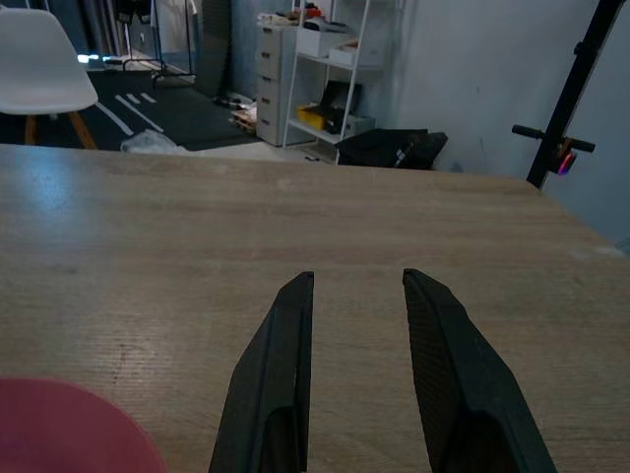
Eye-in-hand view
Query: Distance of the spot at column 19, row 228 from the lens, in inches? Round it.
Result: The camera is 14 in from the spot at column 19, row 228.
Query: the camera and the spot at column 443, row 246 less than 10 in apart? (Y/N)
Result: N
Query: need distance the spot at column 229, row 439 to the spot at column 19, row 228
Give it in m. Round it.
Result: My estimate is 0.38 m.
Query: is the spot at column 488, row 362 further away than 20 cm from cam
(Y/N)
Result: N
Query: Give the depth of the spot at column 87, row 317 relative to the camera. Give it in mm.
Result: 267 mm.
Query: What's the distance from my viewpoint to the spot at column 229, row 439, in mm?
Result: That's 62 mm.
